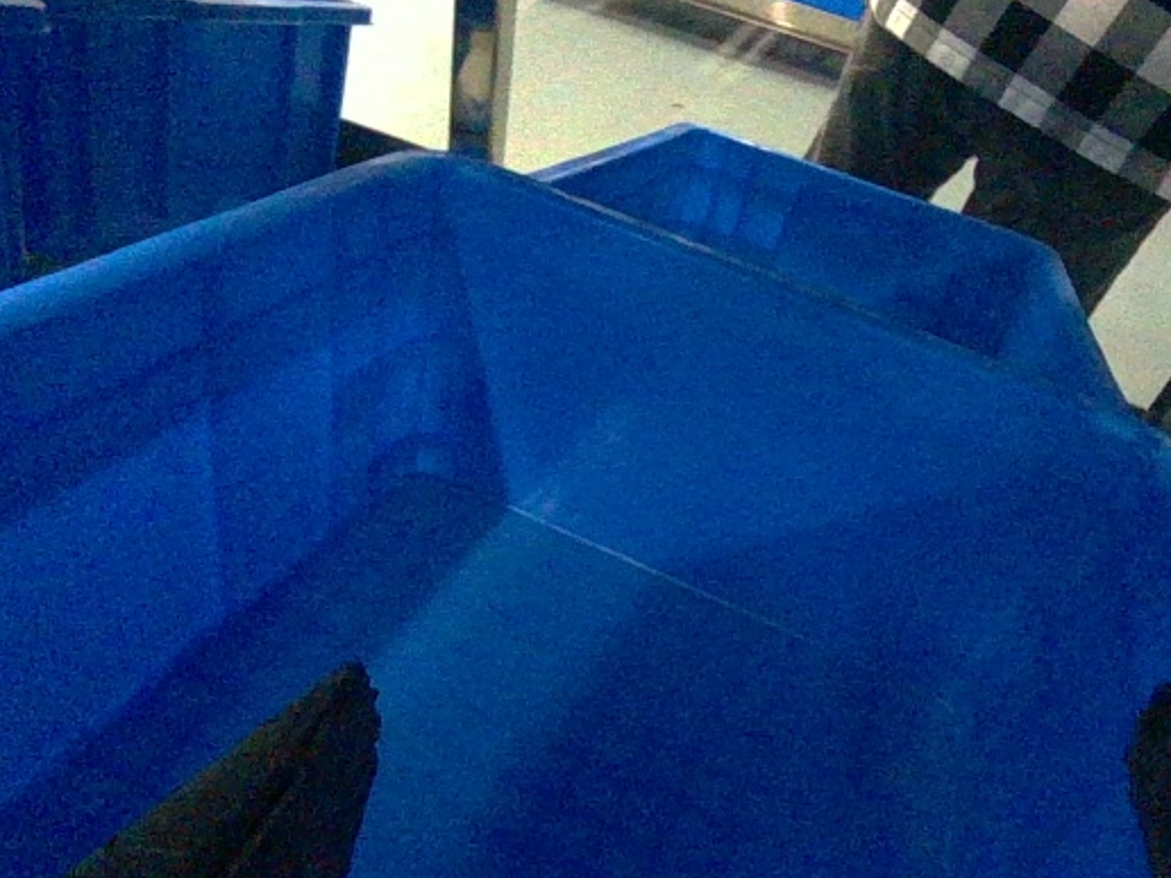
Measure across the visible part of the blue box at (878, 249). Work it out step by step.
Real size ≈ 33.1 cm
Endpoints: (616, 148), (1090, 332)
Size in the image = √((1090 - 616)² + (332 - 148)²) = 508 px
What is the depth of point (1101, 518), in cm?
35.1
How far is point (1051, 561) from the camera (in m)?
0.368
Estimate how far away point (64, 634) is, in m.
0.277
